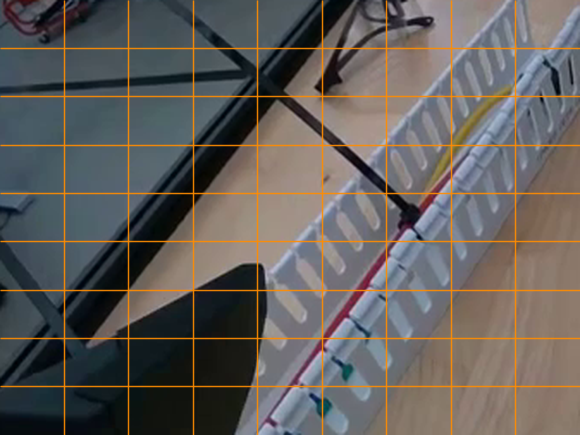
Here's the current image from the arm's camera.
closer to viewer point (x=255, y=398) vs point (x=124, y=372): Point (x=124, y=372).
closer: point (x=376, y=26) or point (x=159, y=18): Point (x=376, y=26).
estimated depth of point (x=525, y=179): 248mm.
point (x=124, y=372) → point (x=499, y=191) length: 201mm.
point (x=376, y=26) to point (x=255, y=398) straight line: 297mm.
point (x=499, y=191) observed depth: 235mm.
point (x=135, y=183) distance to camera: 1909mm.
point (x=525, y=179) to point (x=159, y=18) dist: 3016mm.
